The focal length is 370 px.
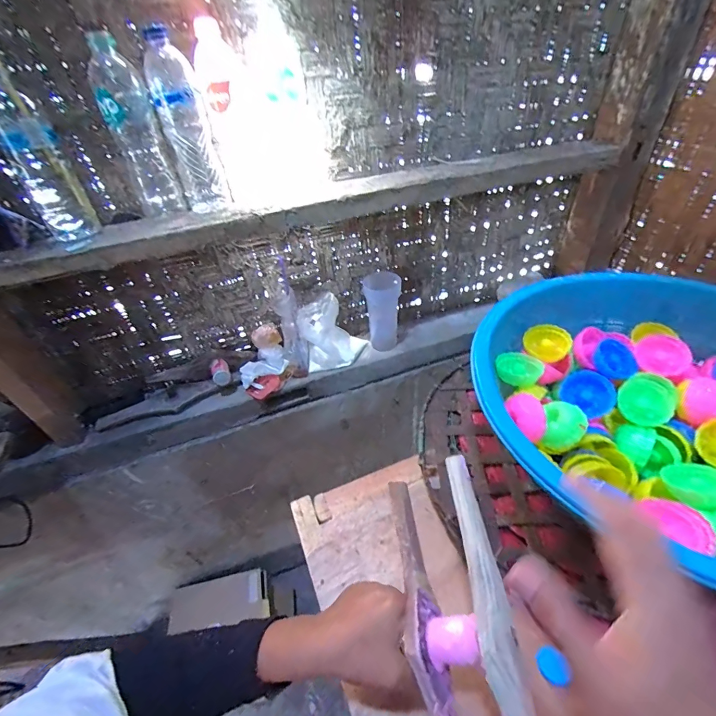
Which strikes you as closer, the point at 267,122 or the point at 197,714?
the point at 197,714

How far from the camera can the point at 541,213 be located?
85.6 cm

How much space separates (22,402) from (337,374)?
1.928 feet

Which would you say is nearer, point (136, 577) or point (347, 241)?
point (347, 241)

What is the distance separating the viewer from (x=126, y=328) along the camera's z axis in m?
0.703

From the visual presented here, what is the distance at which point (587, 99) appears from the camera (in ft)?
2.347

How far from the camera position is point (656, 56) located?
62.1 cm

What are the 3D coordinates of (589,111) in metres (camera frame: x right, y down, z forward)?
(0.452, -0.482, 0.729)

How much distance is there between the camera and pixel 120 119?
1.553 feet

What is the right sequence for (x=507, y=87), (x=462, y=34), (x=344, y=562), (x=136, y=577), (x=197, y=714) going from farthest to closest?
(x=136, y=577)
(x=507, y=87)
(x=462, y=34)
(x=344, y=562)
(x=197, y=714)

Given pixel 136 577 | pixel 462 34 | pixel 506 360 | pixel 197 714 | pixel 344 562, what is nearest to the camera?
pixel 197 714

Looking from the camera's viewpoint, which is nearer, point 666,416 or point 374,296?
point 666,416

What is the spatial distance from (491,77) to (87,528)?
115.2 cm

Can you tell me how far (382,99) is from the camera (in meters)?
0.618

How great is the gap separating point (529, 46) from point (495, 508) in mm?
744

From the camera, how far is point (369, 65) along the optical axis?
0.584 meters

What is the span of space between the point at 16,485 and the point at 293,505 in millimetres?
534

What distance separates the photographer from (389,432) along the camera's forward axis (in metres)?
0.973

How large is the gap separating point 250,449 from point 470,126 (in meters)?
0.787

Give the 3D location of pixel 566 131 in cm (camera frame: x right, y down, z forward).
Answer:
(41.8, -45.5, 74.7)

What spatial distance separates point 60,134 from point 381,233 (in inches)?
20.36

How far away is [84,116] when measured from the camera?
0.490 metres

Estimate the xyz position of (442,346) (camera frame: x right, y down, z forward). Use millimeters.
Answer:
(194, -27, 862)
